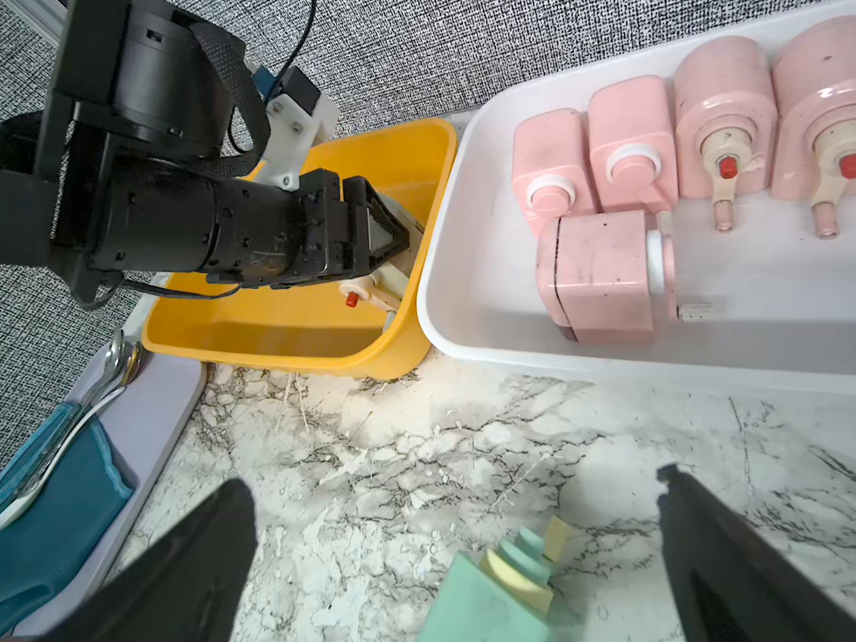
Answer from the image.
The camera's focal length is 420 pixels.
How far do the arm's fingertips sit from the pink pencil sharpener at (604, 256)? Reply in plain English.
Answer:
Straight-line range from the fingertips to the pink pencil sharpener at (604, 256): 18.1 cm.
